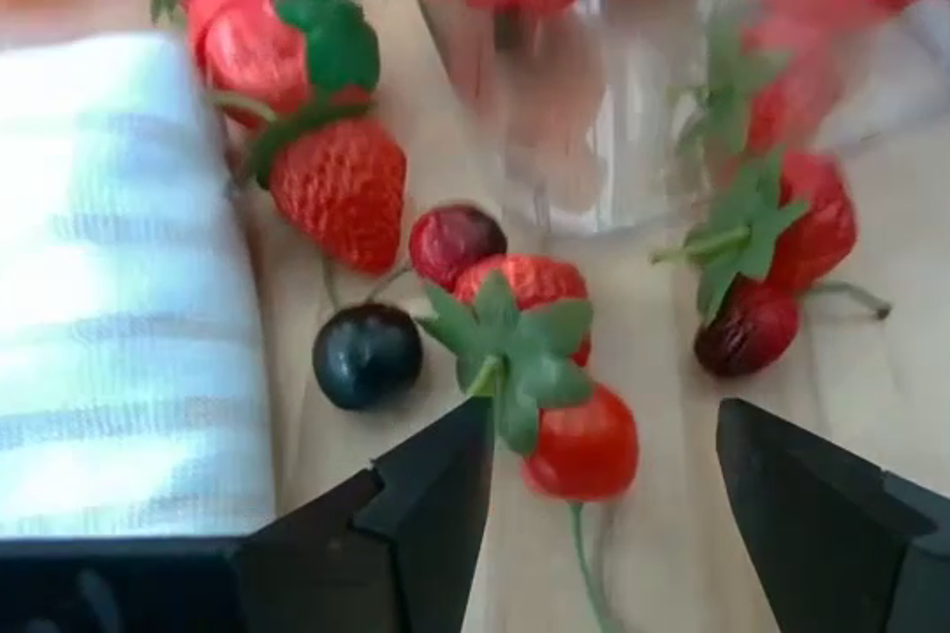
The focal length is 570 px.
- wrist frame vert delta from the gripper's centerline to the small strawberry at 532,278: 2.4 centimetres up
- the small strawberry at 532,278 horizontal side vs hand: Left
